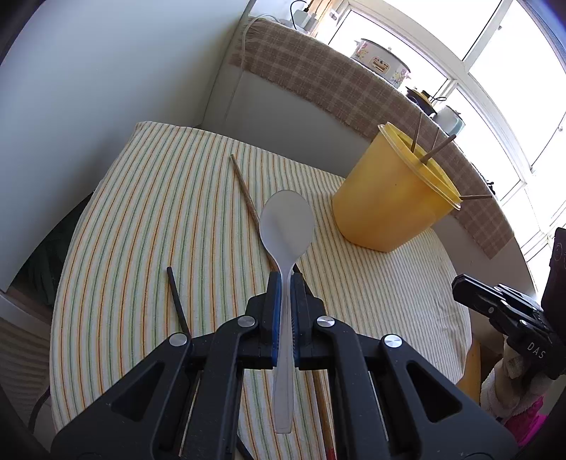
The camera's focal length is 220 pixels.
In camera coordinates, the yellow container located at (x=389, y=202) has a depth of 216 mm.
The striped tabletop located at (x=142, y=212) is at a depth of 171 mm.
Of the two, the spot at (x=229, y=104) and the translucent white plastic spoon located at (x=287, y=226), the one nearest the camera is the translucent white plastic spoon located at (x=287, y=226).
From where the picture was taken, the dark chopstick located at (x=178, y=301) is about 143 mm away.
In this image, the depth of the spot at (x=225, y=248) is roughly 193 mm.
Relative to the camera, the brown chopstick located at (x=248, y=195) sits at a depth of 241 mm.
In camera coordinates, the spot at (x=136, y=150) has a depth of 207 mm.
The spot at (x=295, y=390) appears at a camera distance of 138 mm.
